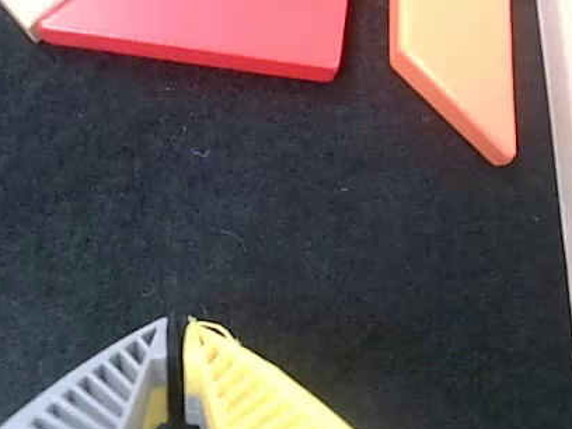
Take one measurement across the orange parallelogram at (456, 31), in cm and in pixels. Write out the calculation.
True size ≈ 2.8 cm
Endpoints: (389, 34), (511, 29)
Apparent size = √((511 - 389)² + (34 - 29)²) = 122 px
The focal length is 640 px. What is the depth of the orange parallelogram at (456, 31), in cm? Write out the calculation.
Distance from the camera = focal length · true size / apparent size = 640 · 2.8 / 122 = 14.7 cm
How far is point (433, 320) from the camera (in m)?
0.14
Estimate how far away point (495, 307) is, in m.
0.14
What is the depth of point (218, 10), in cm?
15.1
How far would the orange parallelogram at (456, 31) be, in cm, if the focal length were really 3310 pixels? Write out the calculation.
Distance from the camera = focal length · true size / apparent size = 3310 · 2.8 / 122 = 76.0 cm
